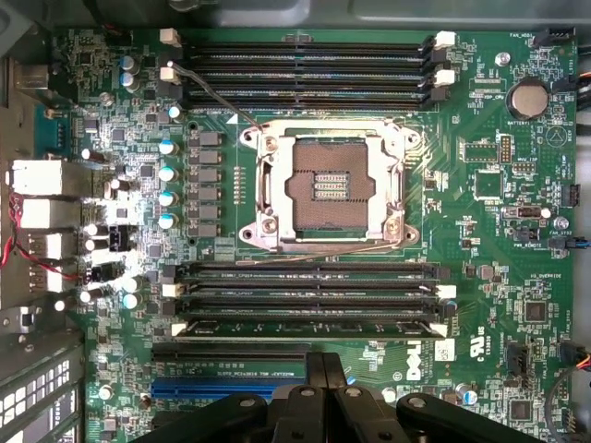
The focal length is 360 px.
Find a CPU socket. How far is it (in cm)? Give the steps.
Pixel: (331, 174)
Opposite edges: (256, 185), (403, 187)
Size in pixels = sqrt((403 - 256)^2 + (187 - 185)^2) = 147 px
Physical size: about 8.3 cm
Depth = focal length * physical size / size in pixels = 360 * 8.3 / 147 = 20.3 cm
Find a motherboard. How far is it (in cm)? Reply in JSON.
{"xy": [379, 221], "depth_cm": 20.5}
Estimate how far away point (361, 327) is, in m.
0.196
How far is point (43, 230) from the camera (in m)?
0.197
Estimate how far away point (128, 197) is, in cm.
21.1
